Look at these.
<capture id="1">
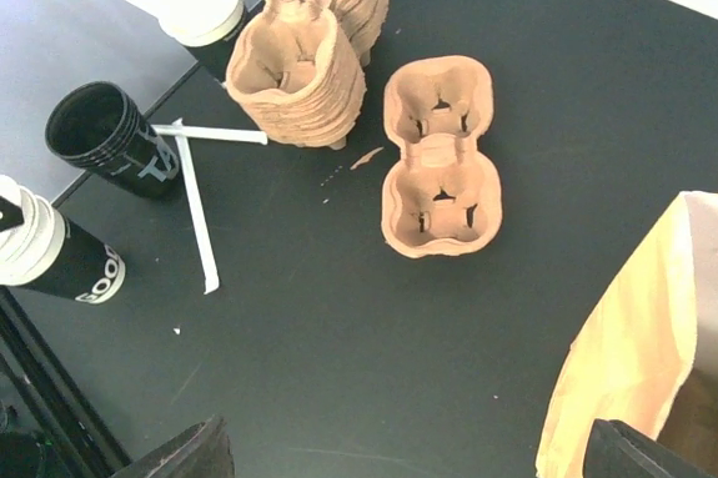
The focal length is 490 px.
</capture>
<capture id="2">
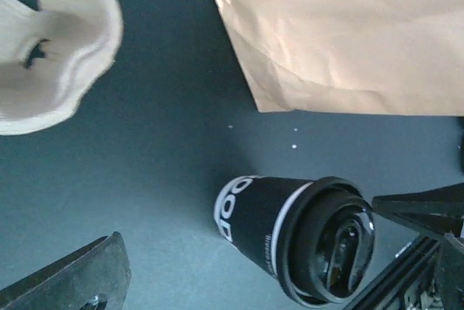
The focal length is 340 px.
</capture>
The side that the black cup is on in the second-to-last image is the left.
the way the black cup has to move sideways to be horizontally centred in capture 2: left.
